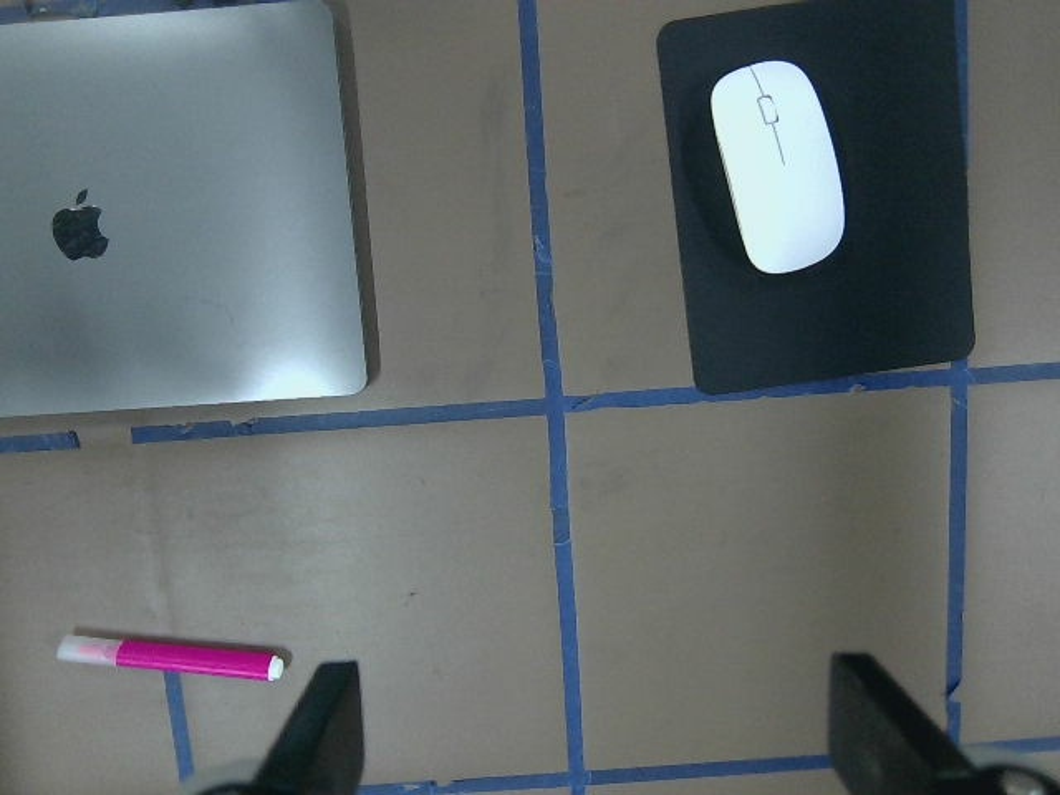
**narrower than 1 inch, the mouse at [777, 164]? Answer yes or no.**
No

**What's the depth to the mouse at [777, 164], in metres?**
That's 0.406 metres.

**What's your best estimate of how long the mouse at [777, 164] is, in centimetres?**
I'd guess 11.3 centimetres.

